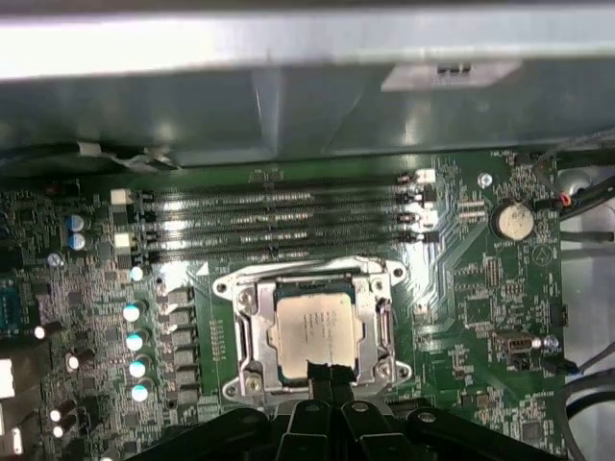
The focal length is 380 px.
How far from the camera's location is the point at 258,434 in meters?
0.100

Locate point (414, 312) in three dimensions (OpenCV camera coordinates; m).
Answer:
(0.060, 0.043, 0.212)

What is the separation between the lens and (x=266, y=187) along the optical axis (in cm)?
20.0

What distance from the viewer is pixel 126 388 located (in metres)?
0.201

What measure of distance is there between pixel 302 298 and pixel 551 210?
0.150 meters

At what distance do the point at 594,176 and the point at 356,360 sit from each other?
0.186 metres

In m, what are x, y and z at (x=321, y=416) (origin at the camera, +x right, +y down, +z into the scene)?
(0.004, 0.050, 0.105)

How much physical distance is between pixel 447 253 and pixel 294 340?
9.7 cm

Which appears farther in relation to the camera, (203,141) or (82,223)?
(82,223)

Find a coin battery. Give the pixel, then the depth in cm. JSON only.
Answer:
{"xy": [512, 221], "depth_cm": 20.8}

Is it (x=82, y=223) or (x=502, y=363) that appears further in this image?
(x=502, y=363)

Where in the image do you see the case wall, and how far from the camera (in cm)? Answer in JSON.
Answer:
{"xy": [288, 106], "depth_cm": 11.2}

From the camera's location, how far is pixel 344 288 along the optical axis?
7.95 inches

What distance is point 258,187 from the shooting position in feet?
0.657

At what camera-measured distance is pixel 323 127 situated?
0.138 meters

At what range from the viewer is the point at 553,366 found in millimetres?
211

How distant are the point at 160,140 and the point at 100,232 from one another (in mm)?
73

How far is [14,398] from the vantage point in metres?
0.177

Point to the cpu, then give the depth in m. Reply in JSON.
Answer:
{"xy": [316, 326], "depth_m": 0.200}

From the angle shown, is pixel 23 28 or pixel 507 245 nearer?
pixel 23 28
